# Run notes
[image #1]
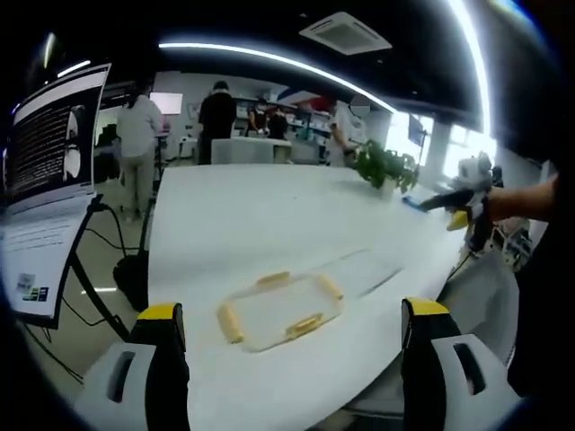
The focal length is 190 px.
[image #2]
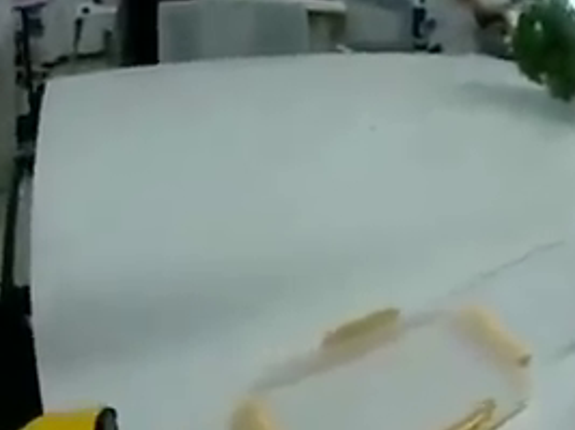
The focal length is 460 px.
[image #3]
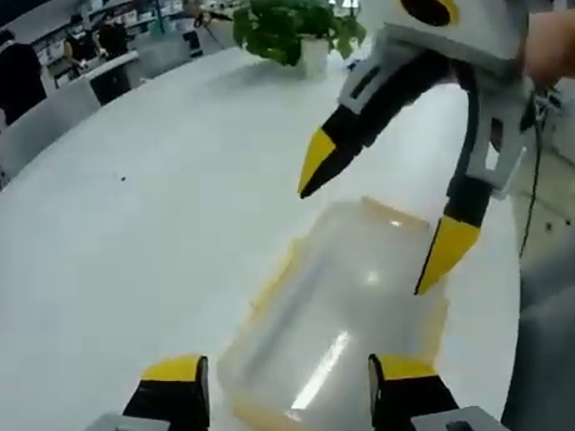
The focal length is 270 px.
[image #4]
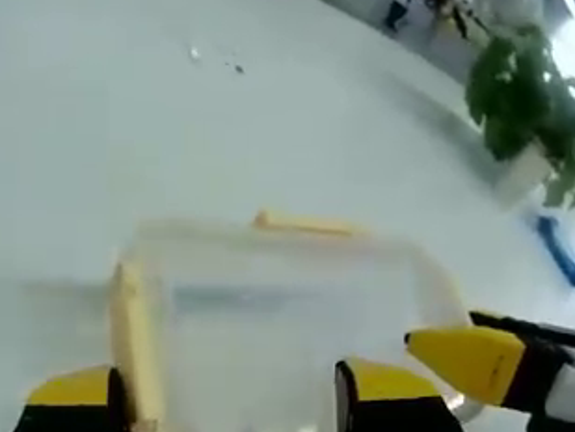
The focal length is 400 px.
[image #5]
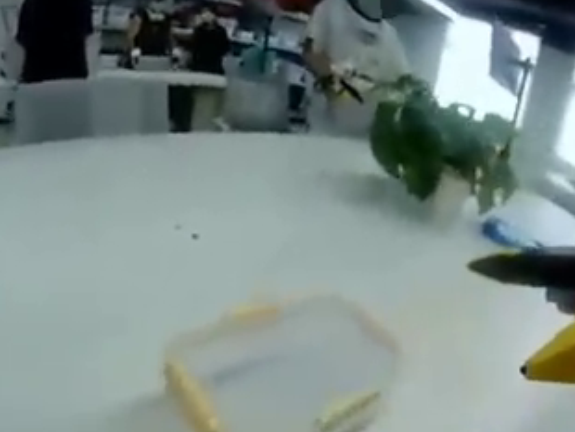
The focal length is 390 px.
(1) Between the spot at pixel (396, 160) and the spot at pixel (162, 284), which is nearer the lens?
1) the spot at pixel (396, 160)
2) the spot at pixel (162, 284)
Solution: 2
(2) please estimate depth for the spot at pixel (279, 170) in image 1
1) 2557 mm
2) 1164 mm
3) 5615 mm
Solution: 2
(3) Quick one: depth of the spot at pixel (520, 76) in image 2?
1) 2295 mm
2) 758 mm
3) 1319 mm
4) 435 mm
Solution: 3
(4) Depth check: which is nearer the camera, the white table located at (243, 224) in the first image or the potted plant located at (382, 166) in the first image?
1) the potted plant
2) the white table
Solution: 2
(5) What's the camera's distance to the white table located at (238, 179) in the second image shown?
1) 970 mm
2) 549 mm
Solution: 2
